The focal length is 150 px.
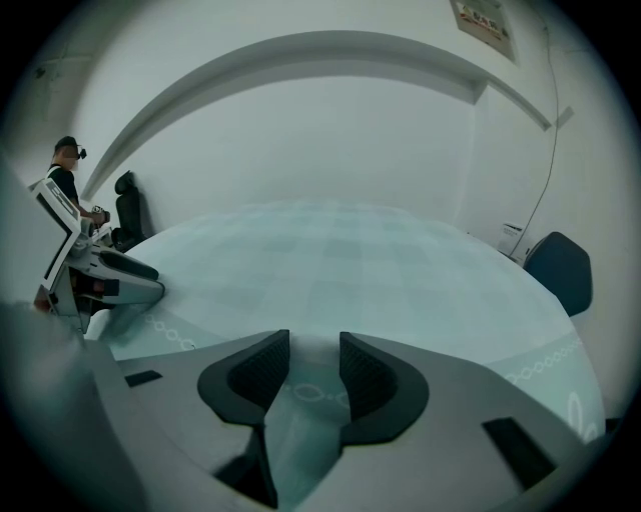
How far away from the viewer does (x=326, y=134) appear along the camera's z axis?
1.950 feet

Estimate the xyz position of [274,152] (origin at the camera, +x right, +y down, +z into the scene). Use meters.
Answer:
(-0.220, -0.523, 0.656)

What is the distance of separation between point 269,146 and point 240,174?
0.23 m

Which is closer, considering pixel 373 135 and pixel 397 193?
pixel 373 135

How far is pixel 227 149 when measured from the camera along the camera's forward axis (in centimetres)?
64.9

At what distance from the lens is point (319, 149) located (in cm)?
63.6

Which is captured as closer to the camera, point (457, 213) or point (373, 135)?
point (373, 135)

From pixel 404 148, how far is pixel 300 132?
50.0cm

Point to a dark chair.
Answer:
(125,215)

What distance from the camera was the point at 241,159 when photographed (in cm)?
68.0

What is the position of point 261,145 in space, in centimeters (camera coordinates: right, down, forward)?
(-28.8, -56.3, 63.8)

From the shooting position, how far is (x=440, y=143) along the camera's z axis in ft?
1.73

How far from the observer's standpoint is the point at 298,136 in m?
0.61

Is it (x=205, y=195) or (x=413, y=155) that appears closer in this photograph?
(x=413, y=155)

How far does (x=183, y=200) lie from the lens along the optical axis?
0.83 m

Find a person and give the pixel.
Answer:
(67, 181)

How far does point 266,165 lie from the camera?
2.279 feet

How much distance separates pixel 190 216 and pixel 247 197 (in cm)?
53.2

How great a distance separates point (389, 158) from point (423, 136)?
214 mm
